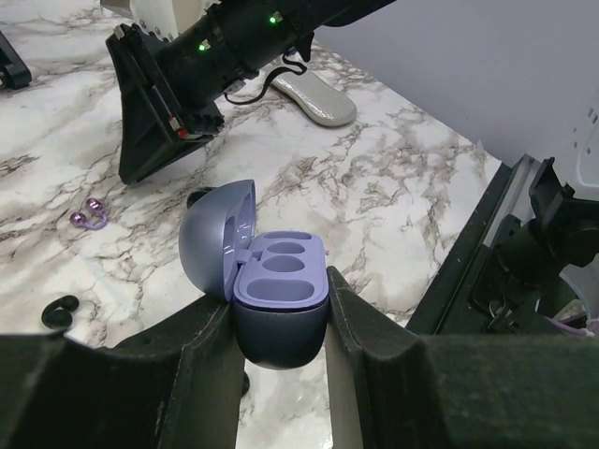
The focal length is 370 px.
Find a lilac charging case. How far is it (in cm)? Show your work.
Position in the image: (271, 273)
Opposite edges: (207, 194), (319, 347)
Apparent size = sqrt((319 - 207)^2 + (347 - 194)^2) = 190 px
Real size ≈ 5.5 cm
Distance = focal length * real size / apparent size = 370 * 5.5 / 190 = 10.7 cm
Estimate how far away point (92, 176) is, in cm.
36.0
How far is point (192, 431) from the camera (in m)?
0.07
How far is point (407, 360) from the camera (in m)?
0.04
